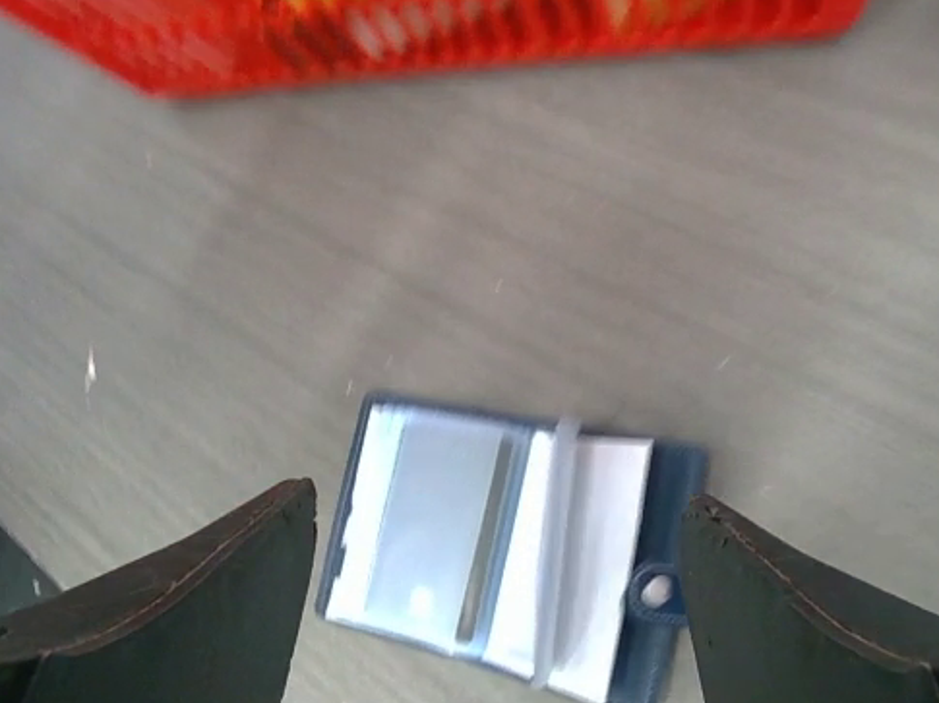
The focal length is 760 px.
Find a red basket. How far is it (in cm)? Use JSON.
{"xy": [186, 24], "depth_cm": 34.5}
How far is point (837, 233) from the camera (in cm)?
29.8
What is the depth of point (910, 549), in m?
0.267
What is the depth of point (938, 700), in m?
0.061
